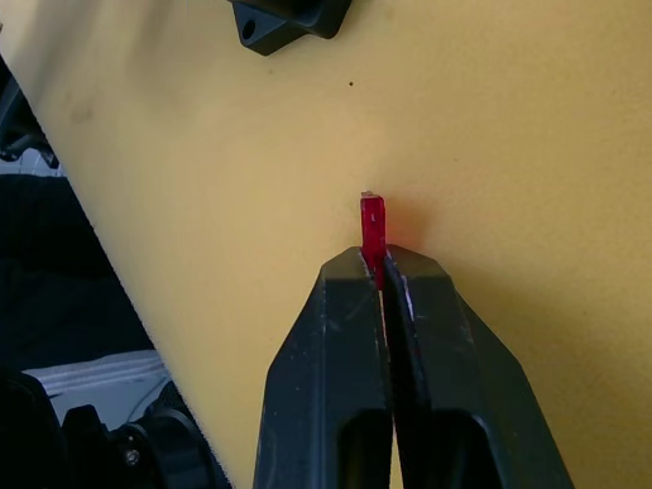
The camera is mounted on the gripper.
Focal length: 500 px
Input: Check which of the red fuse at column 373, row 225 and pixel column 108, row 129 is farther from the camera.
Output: Pixel column 108, row 129.
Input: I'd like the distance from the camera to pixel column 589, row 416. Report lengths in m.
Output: Approximately 0.076 m.
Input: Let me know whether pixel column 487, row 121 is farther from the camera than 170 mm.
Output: No.
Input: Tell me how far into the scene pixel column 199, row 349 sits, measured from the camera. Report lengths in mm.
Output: Approximately 148 mm.
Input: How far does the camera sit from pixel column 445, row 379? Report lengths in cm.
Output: Approximately 6.2 cm.
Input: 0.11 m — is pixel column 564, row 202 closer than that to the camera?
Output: Yes.
